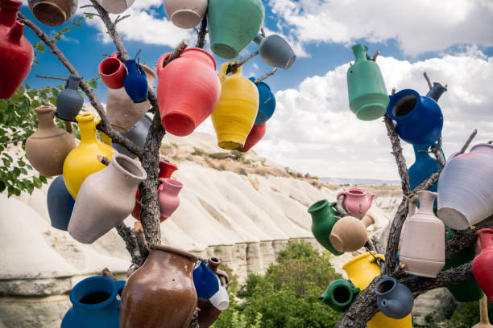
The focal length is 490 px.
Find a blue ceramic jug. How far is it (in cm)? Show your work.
Position in the image: (416, 117)
Edges: (394, 95), (437, 139)
Size in pixels = sqrt((437 - 394)^2 + (139 - 95)^2) = 62 px
True size ≈ 21.4 cm
Depth = focal length * true size / size in pixels = 490 * 21.4 / 62 = 169.1 cm
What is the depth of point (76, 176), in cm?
133.2
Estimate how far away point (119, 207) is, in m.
1.251
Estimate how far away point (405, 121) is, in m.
1.693
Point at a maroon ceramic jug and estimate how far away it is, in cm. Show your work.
Position in the image: (187, 90)
Edges: (177, 135), (196, 48)
Size in pixels = sqrt((196 - 177)^2 + (135 - 48)^2) = 89 px
True size ≈ 24.5 cm
Depth = focal length * true size / size in pixels = 490 * 24.5 / 89 = 134.9 cm
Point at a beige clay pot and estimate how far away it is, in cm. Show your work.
Position in the image: (48, 145)
Edges: (47, 106), (49, 176)
Size in pixels = sqrt((49 - 47)^2 + (176 - 106)^2) = 70 px
True size ≈ 20.4 cm
Depth = focal length * true size / size in pixels = 490 * 20.4 / 70 = 142.8 cm
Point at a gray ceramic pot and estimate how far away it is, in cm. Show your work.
Position in the image: (105, 198)
Edges: (75, 239), (134, 161)
Size in pixels = sqrt((134 - 75)^2 + (239 - 161)^2) = 98 px
True size ≈ 25.1 cm
Depth = focal length * true size / size in pixels = 490 * 25.1 / 98 = 125.5 cm
